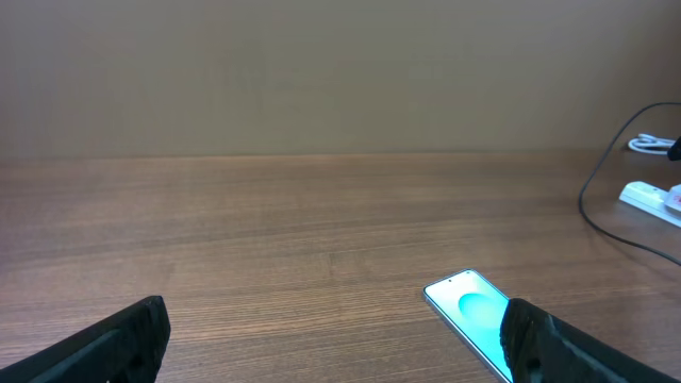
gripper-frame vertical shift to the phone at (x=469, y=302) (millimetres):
163 down
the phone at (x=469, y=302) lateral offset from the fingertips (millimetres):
121 to the right
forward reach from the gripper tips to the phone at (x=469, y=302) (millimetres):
175
